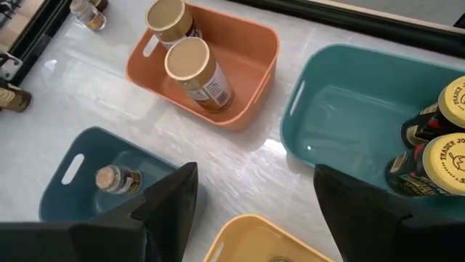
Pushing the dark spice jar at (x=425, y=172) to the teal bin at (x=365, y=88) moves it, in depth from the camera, farther
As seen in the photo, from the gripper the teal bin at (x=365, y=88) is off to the right.
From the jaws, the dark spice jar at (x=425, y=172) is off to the right as seen in the photo.
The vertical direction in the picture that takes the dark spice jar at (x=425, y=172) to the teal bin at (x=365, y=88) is up.
